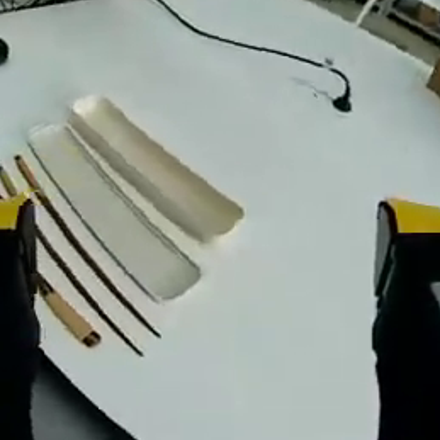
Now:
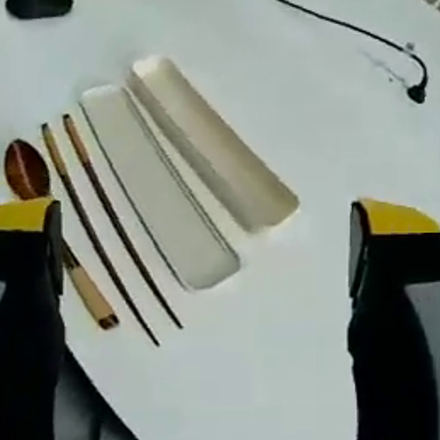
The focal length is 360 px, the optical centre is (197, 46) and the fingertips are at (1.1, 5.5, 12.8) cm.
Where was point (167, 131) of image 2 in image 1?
[112, 162]
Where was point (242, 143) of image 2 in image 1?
[184, 167]
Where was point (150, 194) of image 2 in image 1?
[106, 220]
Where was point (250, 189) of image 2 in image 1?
[197, 205]
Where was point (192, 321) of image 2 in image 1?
[168, 330]
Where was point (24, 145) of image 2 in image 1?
out of view
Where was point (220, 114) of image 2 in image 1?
[159, 143]
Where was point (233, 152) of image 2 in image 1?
[177, 175]
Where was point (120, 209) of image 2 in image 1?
[81, 237]
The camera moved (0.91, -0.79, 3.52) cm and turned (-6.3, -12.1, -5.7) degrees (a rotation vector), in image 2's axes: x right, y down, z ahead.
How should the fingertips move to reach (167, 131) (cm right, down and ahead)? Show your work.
In image 1: (112, 162)
Lens distortion: too large to triangulate
Estimated depth ≈ 37.7 cm
Right of the camera ≈ -3.2 cm
Down from the camera ≈ 9.1 cm
Offset = (right, down, depth) − fingertips = (-3.2, 9.1, 37.7) − (1.1, 5.5, 12.8) = (-4.3, 3.6, 24.9) cm
Between the fingers? no
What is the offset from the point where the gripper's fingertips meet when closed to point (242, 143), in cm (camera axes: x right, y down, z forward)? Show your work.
In image 1: (184, 167)
Lens distortion: too large to triangulate
Estimated depth ≈ 36.0 cm
Right of the camera ≈ 4.6 cm
Down from the camera ≈ 10.0 cm
Offset = (right, down, depth) − fingertips = (4.6, 10.0, 36.0) − (1.1, 5.5, 12.8) = (3.5, 4.5, 23.2) cm
Between the fingers? no
